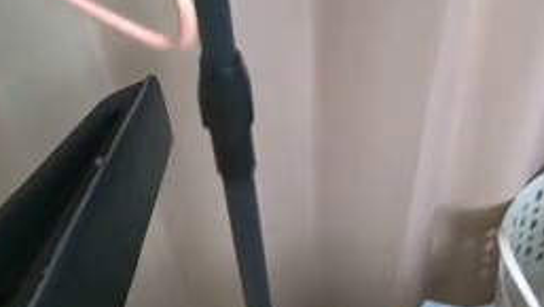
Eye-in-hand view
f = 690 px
Question: Compute the depth of the surface at (460,176) in camera coordinates.
Answer: 97.4 centimeters.

Question: Under 60 centimeters from the camera, the surface at (441,206)?
Answer: Nope.

Question: Work out which of the surface at (528,34) and the surface at (1,70) is closer to the camera.
Answer: The surface at (1,70).

Question: What's the camera's distance to the surface at (316,92)?
Answer: 81.7 centimeters.

